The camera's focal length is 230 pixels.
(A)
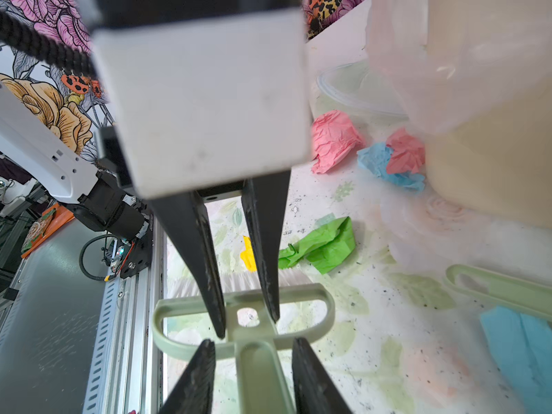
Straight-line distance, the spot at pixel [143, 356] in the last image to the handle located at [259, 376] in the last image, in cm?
31.5
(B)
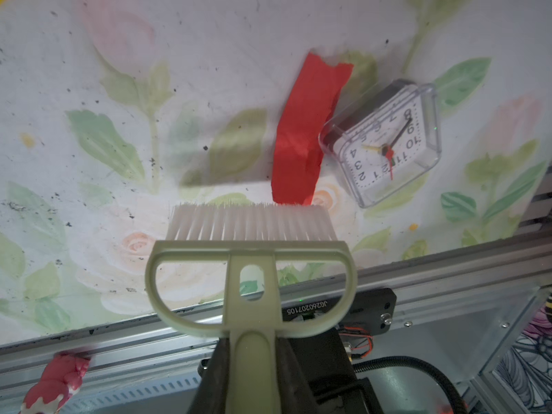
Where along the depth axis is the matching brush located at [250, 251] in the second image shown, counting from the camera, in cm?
12.3
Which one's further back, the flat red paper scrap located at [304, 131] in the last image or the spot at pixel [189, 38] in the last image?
flat red paper scrap located at [304, 131] in the last image
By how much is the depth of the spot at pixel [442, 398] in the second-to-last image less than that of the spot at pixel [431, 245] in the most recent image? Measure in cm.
5.6
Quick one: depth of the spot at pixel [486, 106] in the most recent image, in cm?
18.4
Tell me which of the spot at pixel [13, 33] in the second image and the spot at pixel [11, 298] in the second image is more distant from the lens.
spot at pixel [11, 298] in the second image
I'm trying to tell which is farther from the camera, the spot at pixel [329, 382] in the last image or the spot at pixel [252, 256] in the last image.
spot at pixel [329, 382] in the last image
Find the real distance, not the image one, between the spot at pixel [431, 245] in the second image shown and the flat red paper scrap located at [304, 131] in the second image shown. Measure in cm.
17.8
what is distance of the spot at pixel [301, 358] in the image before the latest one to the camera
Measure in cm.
7.7
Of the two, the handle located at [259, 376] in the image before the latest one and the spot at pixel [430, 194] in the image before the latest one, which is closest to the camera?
handle located at [259, 376] in the image before the latest one
